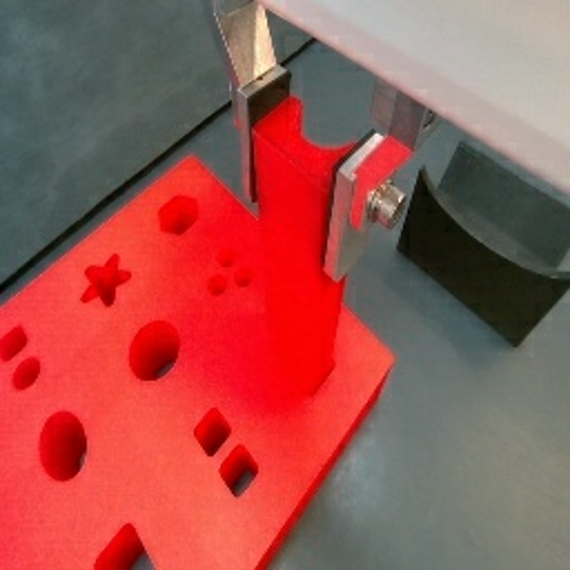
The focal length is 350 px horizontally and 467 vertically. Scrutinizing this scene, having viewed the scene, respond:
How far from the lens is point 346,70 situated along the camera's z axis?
1.514ft

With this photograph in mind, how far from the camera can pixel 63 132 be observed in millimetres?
340

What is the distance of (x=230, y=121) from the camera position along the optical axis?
42.2 centimetres

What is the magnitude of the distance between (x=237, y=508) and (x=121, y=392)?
95 millimetres

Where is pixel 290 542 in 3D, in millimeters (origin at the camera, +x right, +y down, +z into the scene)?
(8, 127, 230)

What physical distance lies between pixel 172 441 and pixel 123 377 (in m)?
0.050

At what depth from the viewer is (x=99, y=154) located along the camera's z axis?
35.8 cm

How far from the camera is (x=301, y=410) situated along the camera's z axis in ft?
0.711

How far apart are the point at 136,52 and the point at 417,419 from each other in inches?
15.16

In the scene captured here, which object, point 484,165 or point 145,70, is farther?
point 145,70

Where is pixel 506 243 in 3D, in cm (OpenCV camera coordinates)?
(21.5, -3.1, 32.5)

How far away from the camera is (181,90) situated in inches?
15.79

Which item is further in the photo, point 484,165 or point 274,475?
point 484,165

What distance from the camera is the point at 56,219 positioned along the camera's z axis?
13.42 inches

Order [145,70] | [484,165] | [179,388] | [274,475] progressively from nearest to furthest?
[274,475] → [179,388] → [484,165] → [145,70]

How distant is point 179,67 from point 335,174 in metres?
0.352

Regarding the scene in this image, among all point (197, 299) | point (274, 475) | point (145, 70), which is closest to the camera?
point (274, 475)

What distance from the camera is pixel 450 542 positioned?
0.227 meters

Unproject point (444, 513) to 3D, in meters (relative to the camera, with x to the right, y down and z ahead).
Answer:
(0.112, 0.115, 0.234)

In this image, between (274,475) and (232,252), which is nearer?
(274,475)

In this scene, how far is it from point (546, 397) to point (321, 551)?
0.194m

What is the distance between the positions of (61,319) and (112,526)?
12.0 cm

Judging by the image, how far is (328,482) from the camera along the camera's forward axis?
0.245m
